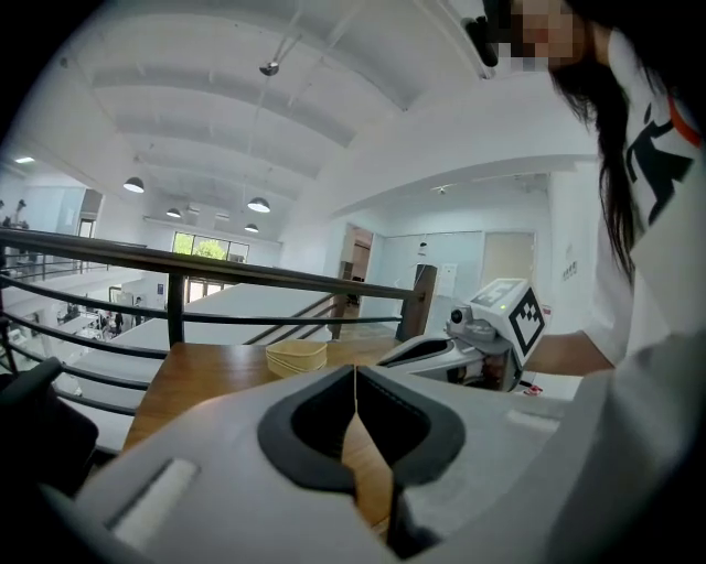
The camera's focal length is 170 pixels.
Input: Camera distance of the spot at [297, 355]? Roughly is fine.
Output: Roughly 0.4 m
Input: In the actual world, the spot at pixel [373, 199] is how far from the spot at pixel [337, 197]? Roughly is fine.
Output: Roughly 0.9 m
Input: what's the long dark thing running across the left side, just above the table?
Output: it's a metal railing.
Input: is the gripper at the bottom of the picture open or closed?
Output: closed or nearly closed
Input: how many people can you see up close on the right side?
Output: there's one person up close on the right.
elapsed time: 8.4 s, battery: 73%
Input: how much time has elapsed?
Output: 8.4 seconds
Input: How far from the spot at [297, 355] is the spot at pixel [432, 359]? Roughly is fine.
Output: Roughly 0.4 m
